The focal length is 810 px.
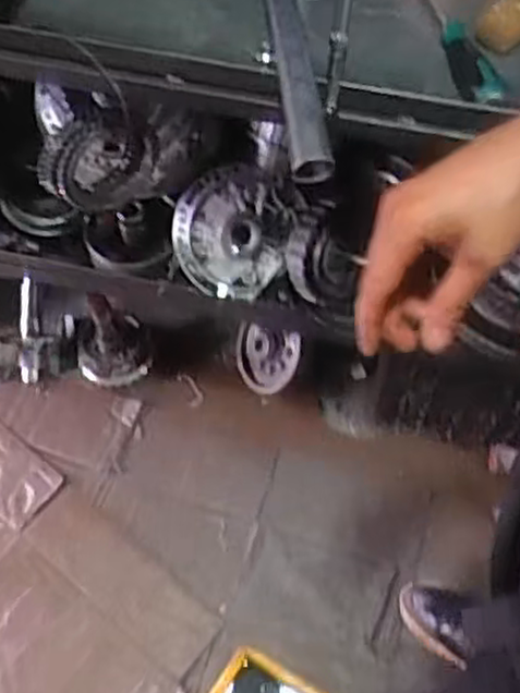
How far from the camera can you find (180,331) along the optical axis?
1570mm

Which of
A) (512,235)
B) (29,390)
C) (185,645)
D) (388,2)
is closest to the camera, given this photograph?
(512,235)

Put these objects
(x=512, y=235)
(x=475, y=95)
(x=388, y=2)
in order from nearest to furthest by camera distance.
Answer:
1. (x=512, y=235)
2. (x=475, y=95)
3. (x=388, y=2)

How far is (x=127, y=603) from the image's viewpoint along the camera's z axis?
1.399m

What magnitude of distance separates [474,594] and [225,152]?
0.852 metres

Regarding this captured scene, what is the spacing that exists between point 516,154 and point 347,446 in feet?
3.663

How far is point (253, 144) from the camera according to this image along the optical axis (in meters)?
1.091

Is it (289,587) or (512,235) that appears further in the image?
(289,587)

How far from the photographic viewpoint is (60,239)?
1.151 meters

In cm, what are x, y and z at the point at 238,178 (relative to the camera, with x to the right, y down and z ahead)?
(-2.9, -23.2, 110.4)

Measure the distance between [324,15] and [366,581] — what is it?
948 millimetres

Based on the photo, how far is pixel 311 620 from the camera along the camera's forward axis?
1.390 m

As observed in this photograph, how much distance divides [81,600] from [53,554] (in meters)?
0.094

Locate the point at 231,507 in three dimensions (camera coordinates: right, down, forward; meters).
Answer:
(-0.049, 0.287, 1.466)

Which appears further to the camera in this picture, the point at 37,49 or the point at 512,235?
the point at 37,49

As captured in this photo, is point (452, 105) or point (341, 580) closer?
point (452, 105)

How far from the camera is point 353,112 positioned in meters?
0.780

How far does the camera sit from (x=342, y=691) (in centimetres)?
134.4

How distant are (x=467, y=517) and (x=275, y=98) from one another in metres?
0.918

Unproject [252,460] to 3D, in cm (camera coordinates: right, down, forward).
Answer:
(-1.3, 21.0, 151.1)

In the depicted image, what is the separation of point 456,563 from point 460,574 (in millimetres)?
19

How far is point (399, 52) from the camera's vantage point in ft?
2.708

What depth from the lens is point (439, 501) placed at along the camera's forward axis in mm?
1466
